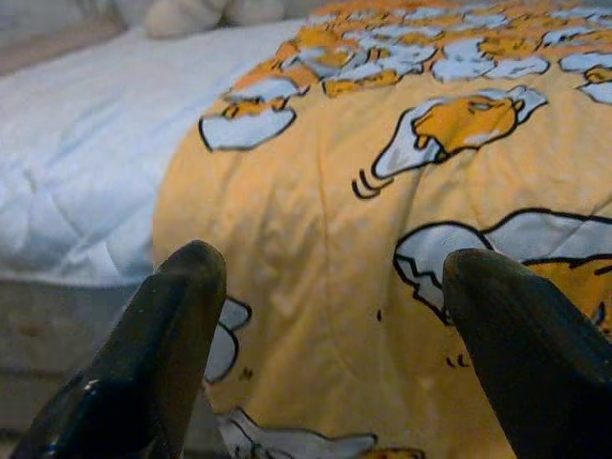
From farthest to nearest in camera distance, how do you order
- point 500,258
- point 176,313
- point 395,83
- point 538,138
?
point 395,83, point 538,138, point 500,258, point 176,313

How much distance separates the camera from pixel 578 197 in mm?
331

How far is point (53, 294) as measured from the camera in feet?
1.55

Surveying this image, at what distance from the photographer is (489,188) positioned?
13.94 inches

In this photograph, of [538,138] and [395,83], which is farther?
[395,83]

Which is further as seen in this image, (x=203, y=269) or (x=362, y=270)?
(x=362, y=270)

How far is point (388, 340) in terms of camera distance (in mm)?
393

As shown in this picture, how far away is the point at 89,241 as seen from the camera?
0.46m

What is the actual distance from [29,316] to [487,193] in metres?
0.57

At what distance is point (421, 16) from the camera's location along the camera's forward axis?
1.07m

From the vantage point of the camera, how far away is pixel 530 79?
0.51m

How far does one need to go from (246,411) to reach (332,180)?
30.2cm

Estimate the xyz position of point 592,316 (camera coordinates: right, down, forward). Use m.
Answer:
(0.249, 0.076, 0.337)

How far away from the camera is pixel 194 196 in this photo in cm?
43.7

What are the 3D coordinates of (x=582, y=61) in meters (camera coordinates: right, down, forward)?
(0.398, -0.238, 0.556)

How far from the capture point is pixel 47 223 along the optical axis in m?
0.48

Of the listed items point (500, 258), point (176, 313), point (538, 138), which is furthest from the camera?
point (538, 138)

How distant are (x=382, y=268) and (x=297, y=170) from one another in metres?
0.14

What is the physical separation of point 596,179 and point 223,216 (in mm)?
362

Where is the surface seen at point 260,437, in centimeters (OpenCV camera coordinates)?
(-5.5, 26.2, 49.0)

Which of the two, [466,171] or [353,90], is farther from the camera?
[353,90]

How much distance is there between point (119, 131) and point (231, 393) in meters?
0.45

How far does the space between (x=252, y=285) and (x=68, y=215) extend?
0.842 feet
